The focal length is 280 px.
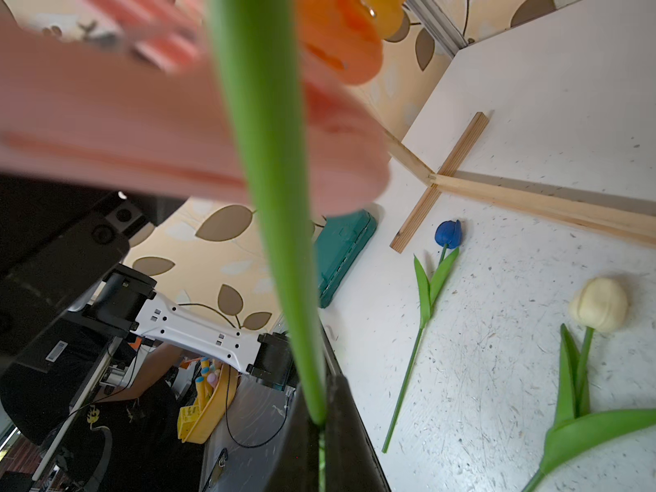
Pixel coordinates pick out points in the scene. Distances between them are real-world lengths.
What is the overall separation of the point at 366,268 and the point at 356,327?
0.123 meters

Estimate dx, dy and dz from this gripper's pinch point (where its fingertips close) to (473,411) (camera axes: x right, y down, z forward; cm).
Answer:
(16.3, 12.2, 21.7)

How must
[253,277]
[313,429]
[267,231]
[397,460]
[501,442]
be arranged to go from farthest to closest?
[253,277]
[397,460]
[501,442]
[313,429]
[267,231]

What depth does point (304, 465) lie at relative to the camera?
0.065 metres

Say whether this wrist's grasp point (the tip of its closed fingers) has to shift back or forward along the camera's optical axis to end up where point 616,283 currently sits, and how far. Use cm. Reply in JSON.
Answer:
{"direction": "forward", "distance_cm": 14.7}

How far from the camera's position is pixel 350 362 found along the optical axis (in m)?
0.515

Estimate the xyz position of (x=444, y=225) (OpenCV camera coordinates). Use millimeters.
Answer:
(178, -30, 431)

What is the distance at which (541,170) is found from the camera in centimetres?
36.7

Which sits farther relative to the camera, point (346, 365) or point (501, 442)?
point (346, 365)

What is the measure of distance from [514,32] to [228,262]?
0.797m

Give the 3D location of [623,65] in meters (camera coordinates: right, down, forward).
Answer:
(0.353, -0.201, 0.338)

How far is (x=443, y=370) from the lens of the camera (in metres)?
0.361

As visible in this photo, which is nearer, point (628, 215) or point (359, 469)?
point (359, 469)

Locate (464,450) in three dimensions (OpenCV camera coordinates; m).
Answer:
(0.146, 0.204, 0.304)

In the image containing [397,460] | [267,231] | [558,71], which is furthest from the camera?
[558,71]

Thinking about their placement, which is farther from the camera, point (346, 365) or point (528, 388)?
point (346, 365)

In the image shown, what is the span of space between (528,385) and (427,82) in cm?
71.4

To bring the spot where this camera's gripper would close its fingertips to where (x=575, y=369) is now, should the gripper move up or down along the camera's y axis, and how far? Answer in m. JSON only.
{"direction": "down", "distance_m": 0.054}

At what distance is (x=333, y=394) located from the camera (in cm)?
8.5

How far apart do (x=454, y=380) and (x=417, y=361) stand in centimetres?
6.1

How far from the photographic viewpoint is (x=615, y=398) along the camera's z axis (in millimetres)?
234

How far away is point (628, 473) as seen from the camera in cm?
21.3

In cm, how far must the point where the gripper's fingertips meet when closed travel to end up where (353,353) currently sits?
44.5

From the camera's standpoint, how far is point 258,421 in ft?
2.210

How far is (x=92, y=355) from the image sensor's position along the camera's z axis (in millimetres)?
749

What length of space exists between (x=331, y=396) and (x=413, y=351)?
0.354 meters

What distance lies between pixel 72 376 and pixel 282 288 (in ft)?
3.316
